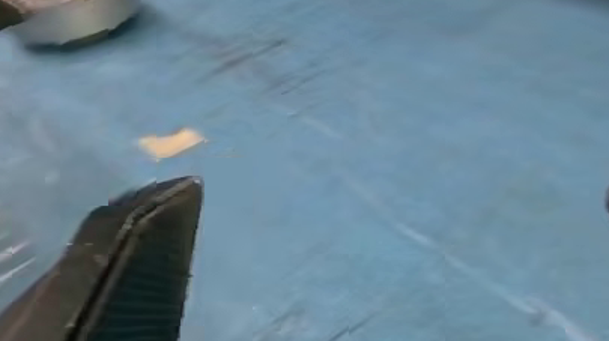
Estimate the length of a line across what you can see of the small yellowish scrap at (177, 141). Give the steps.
True size ≈ 3.2 cm
Edge pixels: (143, 150), (203, 136)
Apparent size = √((203 - 143)² + (150 - 136)²) = 62 px
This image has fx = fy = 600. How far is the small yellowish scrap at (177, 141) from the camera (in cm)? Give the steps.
Distance = focal length × true size / apparent size = 600 × 3.2 / 62 = 31.0 cm
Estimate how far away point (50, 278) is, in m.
0.069
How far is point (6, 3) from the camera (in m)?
0.225
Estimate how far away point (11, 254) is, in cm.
25.2
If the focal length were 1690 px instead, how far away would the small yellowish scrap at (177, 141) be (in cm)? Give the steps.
Distance = focal length × true size / apparent size = 1690 × 3.2 / 62 = 87.2 cm
